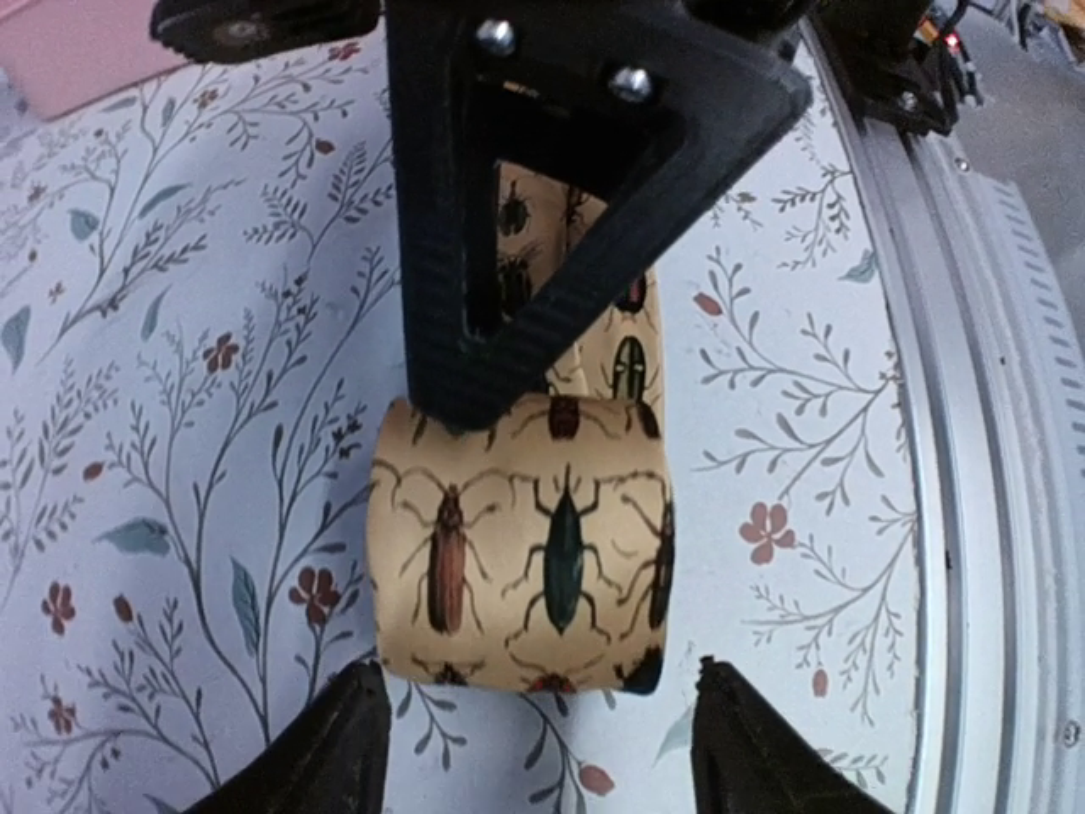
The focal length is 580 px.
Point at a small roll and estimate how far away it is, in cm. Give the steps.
Pixel: (521, 538)
Endpoints: (368, 539), (673, 546)
Size in the image = sqrt((673 - 368)**2 + (546 - 539)**2) = 305 px
Real size ~ 5.6 cm
Distance = focal length * real size / size in the image = 580 * 5.6 / 305 = 10.6 cm
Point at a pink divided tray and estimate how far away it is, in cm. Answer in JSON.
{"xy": [114, 51], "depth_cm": 21.6}
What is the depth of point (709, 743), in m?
0.067
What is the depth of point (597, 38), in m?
0.069
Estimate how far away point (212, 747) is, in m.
0.125
